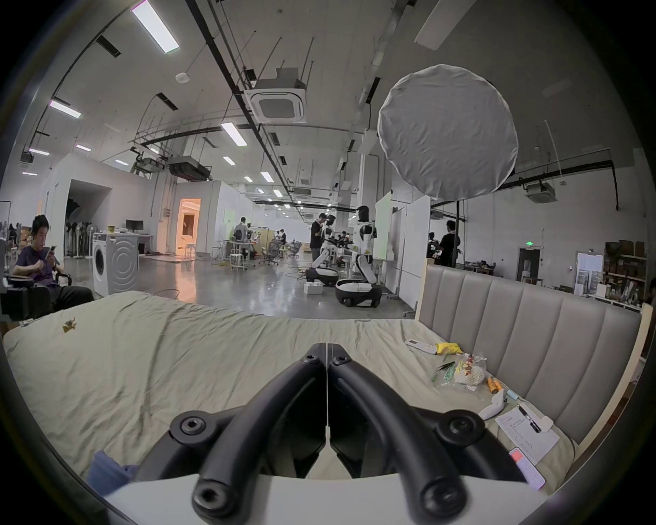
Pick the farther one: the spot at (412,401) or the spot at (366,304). spot at (366,304)
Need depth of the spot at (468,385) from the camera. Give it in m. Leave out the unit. 0.4
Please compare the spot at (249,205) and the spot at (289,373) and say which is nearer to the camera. spot at (289,373)
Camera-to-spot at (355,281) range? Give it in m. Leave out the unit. 3.1
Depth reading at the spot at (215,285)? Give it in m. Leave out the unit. 3.4
